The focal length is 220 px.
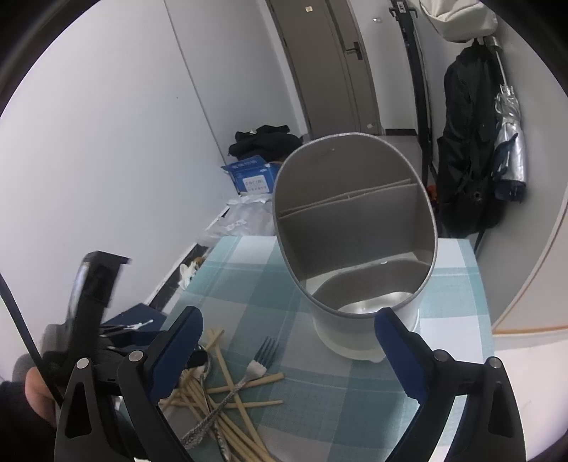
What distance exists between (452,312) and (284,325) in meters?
0.198

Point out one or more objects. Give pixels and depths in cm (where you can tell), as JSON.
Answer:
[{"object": "white utensil holder", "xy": [355, 231], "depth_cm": 16.2}, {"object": "umbrella", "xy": [508, 142]}]

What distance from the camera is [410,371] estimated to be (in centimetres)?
6.5

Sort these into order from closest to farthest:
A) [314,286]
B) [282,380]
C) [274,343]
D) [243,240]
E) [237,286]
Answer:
[314,286]
[282,380]
[274,343]
[237,286]
[243,240]

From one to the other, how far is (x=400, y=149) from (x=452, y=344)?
1.892 meters

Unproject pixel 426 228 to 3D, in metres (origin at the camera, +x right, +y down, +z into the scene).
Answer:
(0.096, -0.013, 0.132)

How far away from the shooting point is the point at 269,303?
0.275m

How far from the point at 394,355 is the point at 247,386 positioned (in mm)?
178

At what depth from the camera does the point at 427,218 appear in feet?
0.425

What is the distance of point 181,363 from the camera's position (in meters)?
0.076

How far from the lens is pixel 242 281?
1.037ft

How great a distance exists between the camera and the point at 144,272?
82.7cm

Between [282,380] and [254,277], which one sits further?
[254,277]

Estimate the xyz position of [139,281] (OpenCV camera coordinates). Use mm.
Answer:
(-676, 158, 803)

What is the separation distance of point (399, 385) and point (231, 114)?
1598 mm

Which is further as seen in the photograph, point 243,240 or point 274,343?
point 243,240

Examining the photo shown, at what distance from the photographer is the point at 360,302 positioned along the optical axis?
0.145 m

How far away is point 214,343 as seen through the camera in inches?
9.58
